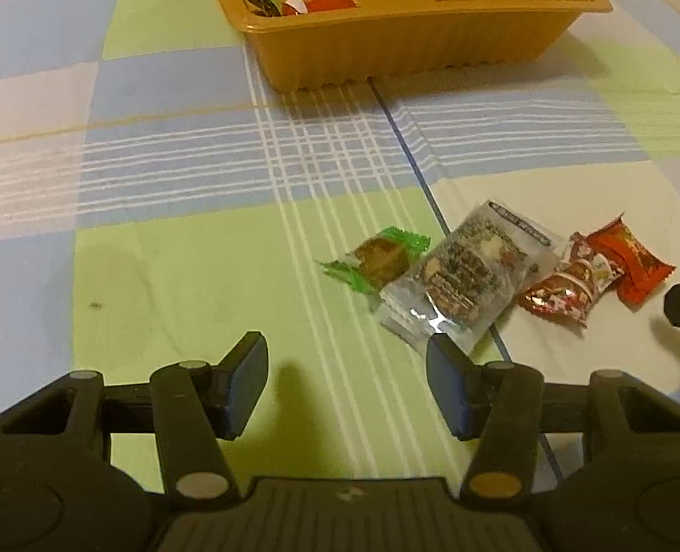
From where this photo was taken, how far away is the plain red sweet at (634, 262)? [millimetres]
217 millimetres.
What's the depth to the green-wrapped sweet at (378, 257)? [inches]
8.3 inches.
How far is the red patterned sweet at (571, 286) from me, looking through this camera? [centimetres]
21.2 centimetres.
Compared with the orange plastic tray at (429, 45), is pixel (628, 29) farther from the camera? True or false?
True.
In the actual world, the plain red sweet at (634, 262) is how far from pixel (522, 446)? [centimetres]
18.8 centimetres.
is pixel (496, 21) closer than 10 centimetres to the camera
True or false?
False.
